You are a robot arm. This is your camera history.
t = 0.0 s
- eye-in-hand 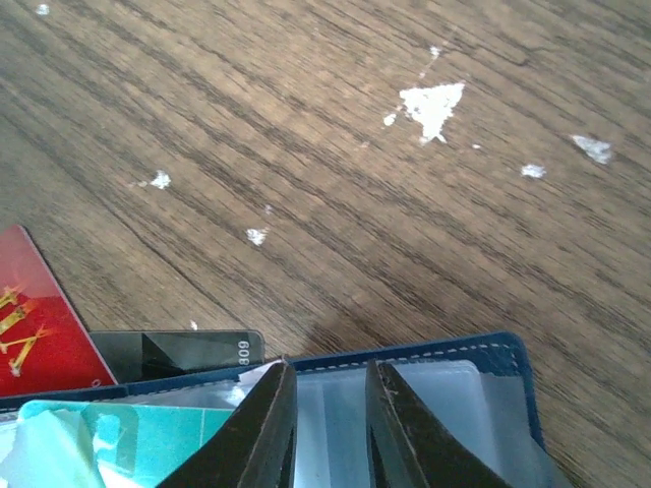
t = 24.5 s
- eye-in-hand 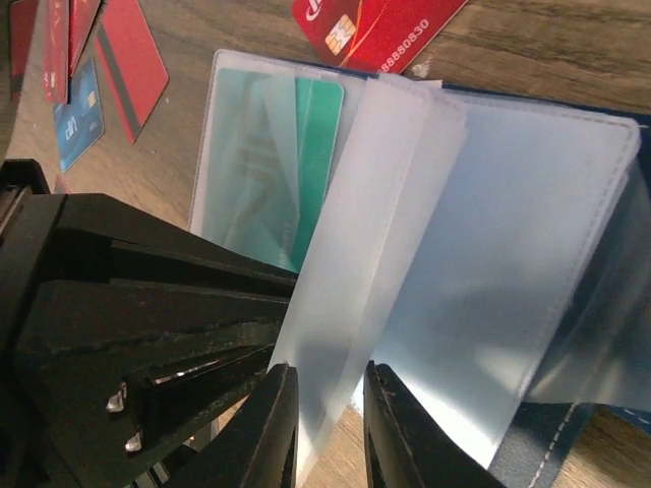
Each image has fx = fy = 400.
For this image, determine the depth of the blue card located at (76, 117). 28.3 centimeters.
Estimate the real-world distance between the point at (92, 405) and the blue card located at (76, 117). 26.8 centimeters.
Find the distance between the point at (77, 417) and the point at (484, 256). 9.6 centimeters.
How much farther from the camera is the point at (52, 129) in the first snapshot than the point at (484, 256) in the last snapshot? 2.8 centimeters.
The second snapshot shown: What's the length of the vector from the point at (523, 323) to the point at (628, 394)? 2.6 centimeters.
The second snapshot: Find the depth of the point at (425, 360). 10.4 centimeters.
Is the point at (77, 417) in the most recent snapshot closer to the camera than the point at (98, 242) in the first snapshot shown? Yes.
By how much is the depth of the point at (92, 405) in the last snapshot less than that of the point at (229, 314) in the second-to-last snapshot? 2.4 centimeters.
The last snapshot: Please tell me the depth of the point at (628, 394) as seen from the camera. 8.5 centimeters.
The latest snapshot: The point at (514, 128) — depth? 8.9 centimeters.
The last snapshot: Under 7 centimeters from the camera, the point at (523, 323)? No.
